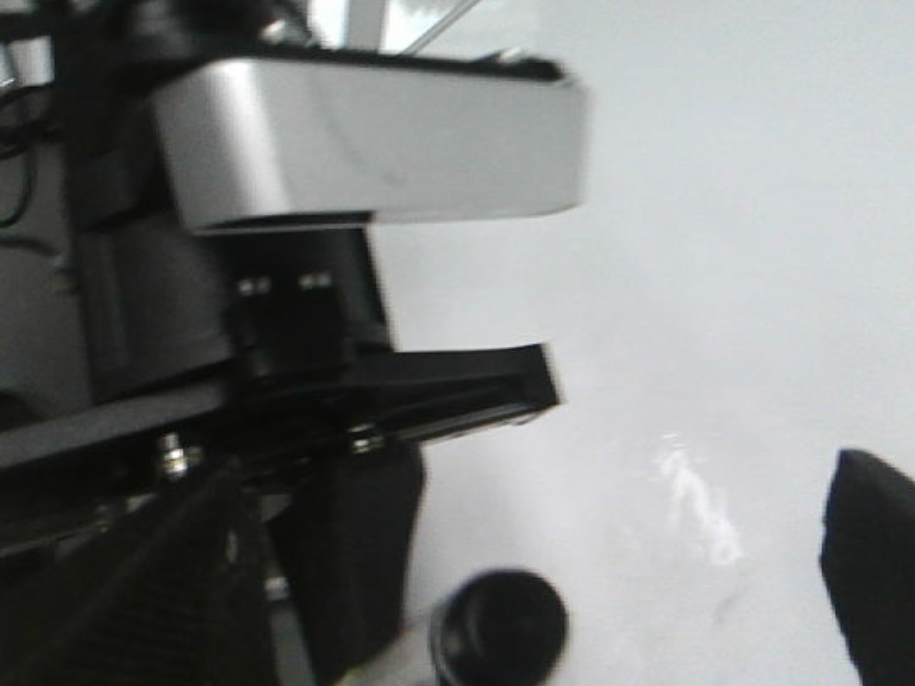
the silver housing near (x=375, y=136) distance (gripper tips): 61 mm.
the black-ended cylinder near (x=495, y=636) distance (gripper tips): 18 mm.
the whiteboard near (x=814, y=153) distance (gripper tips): 363 mm.
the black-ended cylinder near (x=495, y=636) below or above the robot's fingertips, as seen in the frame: Below.
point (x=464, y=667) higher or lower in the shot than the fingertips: Lower.
